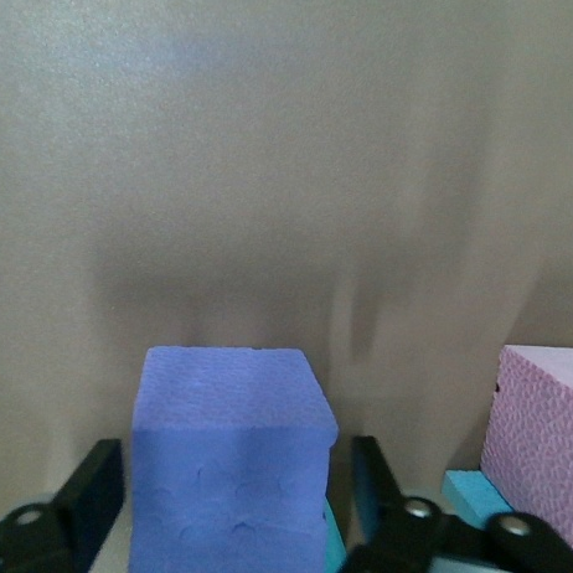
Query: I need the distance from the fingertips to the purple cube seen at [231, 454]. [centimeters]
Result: 3.9 cm
